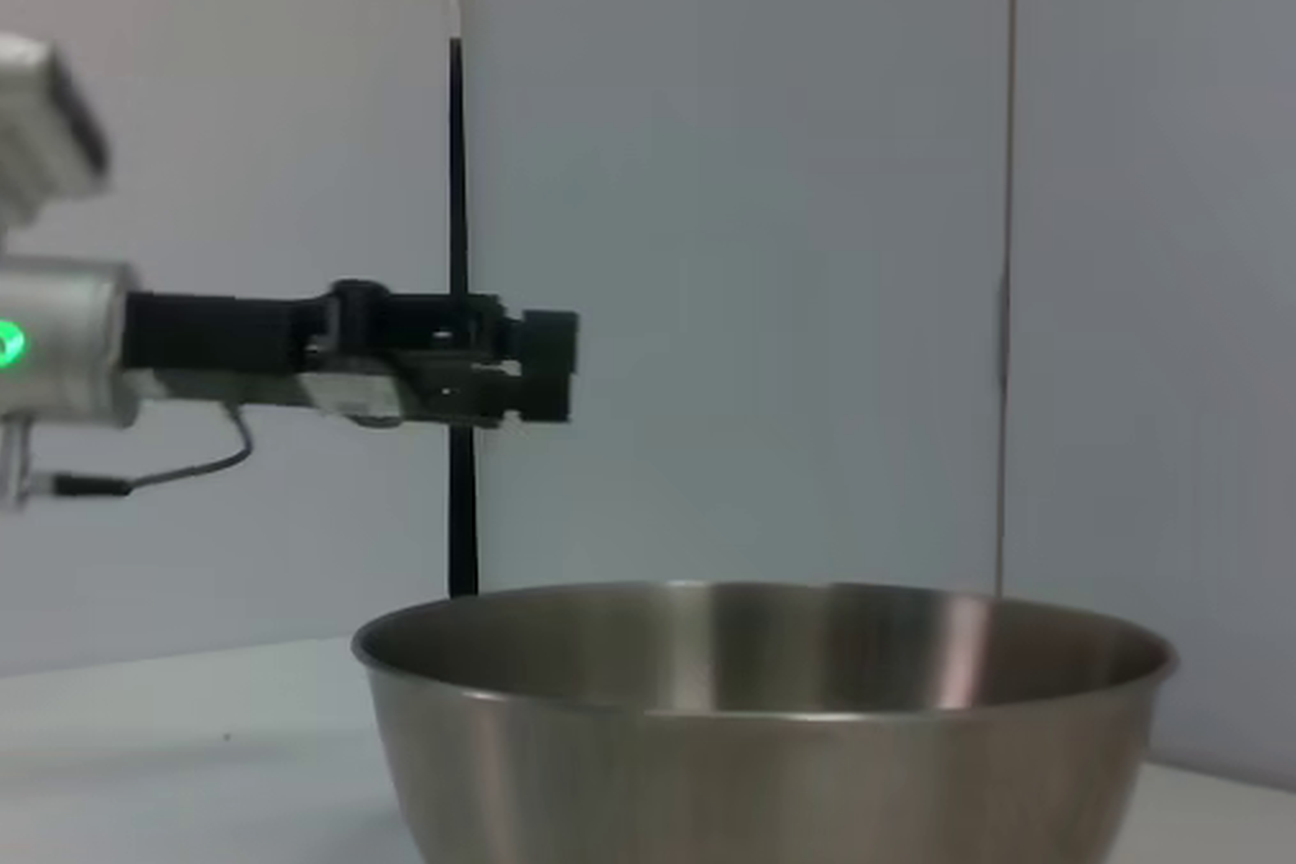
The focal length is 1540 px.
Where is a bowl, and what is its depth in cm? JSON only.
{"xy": [740, 806], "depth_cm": 34.5}
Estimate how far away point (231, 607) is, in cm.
93.0
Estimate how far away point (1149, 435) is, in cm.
63.4
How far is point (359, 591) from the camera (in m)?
0.98
